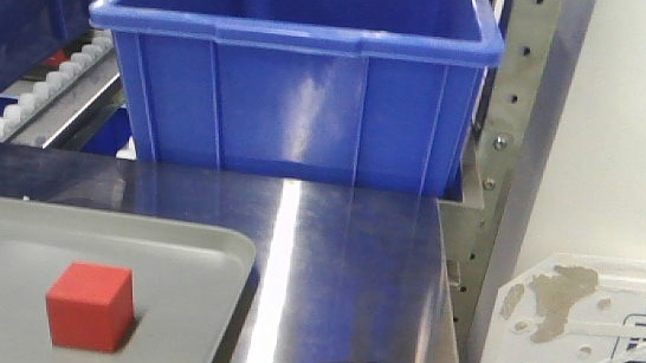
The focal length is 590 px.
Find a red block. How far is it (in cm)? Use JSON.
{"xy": [91, 312], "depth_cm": 31.8}
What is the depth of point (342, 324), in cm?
37.3
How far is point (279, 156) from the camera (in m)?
0.568
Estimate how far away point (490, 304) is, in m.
0.847
